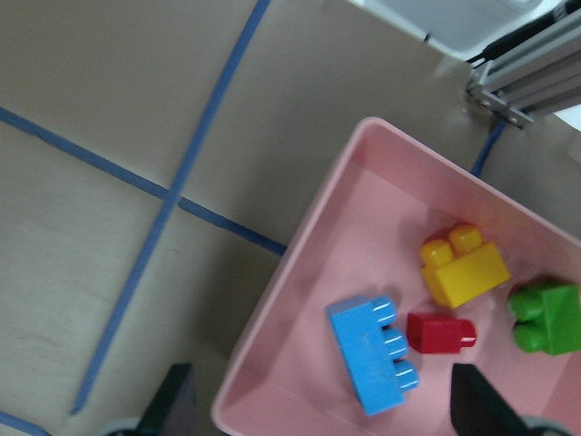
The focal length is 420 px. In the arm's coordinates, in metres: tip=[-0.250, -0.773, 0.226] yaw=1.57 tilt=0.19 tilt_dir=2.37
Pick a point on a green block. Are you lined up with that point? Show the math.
Green block: at (546, 308)
Spot straight below the gripper: (275, 289)
Gap right in the image ≈ 0.244 m
Gap up in the image ≈ -0.023 m
Image right, in the arm's axes = (cos(yaw), sin(yaw)) = (cos(1.57), sin(1.57)) = (0.001, 1.000)
Image up, in the arm's axes = (-sin(yaw), cos(yaw)) = (-1.000, 0.001)
Move = gap right × image right + gap up × image up = 0.244 × (0.001, 1.000) + (-0.023) × (-1.000, 0.001) = (0.023, 0.244) m
New position = tip + move = (-0.250, -0.773) + (0.023, 0.244) = (-0.227, -0.529) m
Distance to move = √(0.023² + 0.244²) = 0.245 m
Lined up (within 0.02 m)? 0.245 ≥ 0.02, so no
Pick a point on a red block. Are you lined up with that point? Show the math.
Red block: at (434, 333)
Spot straight below the gripper: (275, 289)
Gap right in the image ≈ 0.137 m
Gap up in the image ≈ -0.040 m
Image right, in the arm's axes = (cos(yaw), sin(yaw)) = (cos(1.57), sin(1.57)) = (0.001, 1.000)
Image up, in the arm's axes = (-sin(yaw), cos(yaw)) = (-1.000, 0.001)
Move = gap right × image right + gap up × image up = 0.137 × (0.001, 1.000) + (-0.040) × (-1.000, 0.001) = (0.040, 0.137) m
New position = tip + move = (-0.250, -0.773) + (0.040, 0.137) = (-0.210, -0.636) m
Distance to move = √(0.040² + 0.137²) = 0.143 m
Lined up (within 0.02 m)? 0.143 ≥ 0.02, so no
